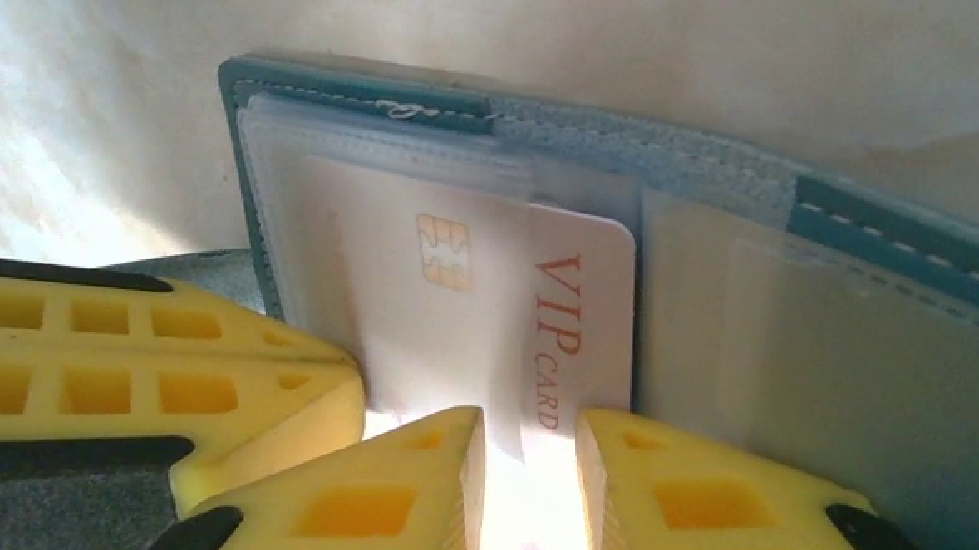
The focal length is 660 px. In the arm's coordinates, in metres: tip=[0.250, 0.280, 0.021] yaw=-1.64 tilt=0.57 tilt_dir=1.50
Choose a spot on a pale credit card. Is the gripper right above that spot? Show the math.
Pale credit card: at (486, 299)
Where the gripper would land: (543, 428)
Offset right in the picture ≈ -0.009 m
Offset up in the picture ≈ 0.018 m
Picture right, in the arm's axes = (cos(yaw), sin(yaw)) = (cos(-1.64), sin(-1.64)) = (-0.069, -0.998)
Picture up, in the arm's axes = (-sin(yaw), cos(yaw)) = (0.998, -0.069)
Move = offset right × picture right + offset up × picture up = -0.009 × (-0.069, -0.998) + 0.018 × (0.998, -0.069) = (0.019, 0.008) m
Target = tip + move = (0.250, 0.280) + (0.019, 0.008) = (0.269, 0.288) m
Distance to move = √(0.019² + 0.008²) = 0.021 m
Lined up (within 0.02 m)? 0.021 ≥ 0.02, so no
